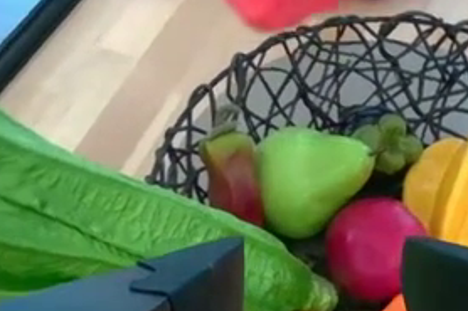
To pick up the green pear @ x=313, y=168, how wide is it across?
approximately 2.6 inches
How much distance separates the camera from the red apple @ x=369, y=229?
approximately 13.7 inches
